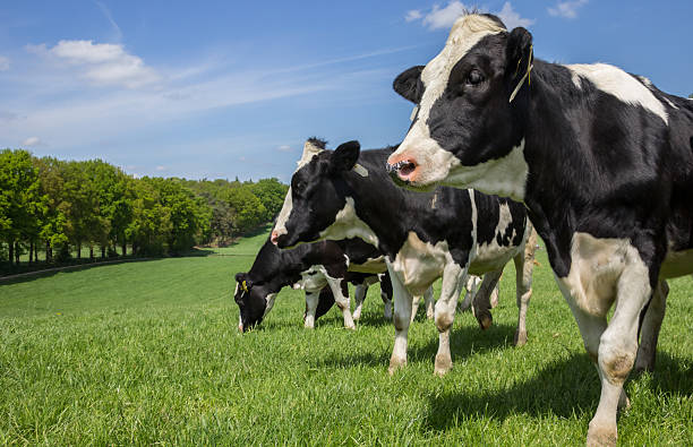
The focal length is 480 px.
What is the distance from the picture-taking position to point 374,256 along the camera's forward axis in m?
9.17

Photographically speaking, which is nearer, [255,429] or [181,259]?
[255,429]

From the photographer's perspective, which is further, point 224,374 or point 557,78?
point 224,374

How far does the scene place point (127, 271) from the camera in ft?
164

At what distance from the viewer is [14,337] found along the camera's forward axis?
7258 mm

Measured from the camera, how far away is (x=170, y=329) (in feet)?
27.0

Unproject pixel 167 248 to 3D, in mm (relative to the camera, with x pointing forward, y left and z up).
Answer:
(74688, 27727, -3849)

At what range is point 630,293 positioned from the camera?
8.86ft

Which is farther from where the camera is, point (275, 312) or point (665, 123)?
point (275, 312)

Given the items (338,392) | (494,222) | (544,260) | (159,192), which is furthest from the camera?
(159,192)

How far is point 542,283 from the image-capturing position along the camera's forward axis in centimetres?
1831

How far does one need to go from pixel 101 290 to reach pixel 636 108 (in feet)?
141

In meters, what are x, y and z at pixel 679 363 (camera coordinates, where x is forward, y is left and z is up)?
(4.74, -3.27, -1.38)

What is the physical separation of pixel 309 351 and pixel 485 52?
4.56 m

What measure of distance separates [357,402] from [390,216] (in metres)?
2.44

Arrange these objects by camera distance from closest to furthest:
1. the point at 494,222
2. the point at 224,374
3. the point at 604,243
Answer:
the point at 604,243 < the point at 224,374 < the point at 494,222

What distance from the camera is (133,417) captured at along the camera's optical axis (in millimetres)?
3480

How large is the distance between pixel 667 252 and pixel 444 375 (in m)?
2.59

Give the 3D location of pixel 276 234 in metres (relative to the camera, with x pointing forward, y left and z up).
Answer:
(6.06, 0.87, -0.14)

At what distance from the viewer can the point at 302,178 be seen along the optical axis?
6.04 meters

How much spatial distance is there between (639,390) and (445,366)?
1.94 meters

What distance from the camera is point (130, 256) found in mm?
67125

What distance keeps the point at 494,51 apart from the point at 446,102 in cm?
40
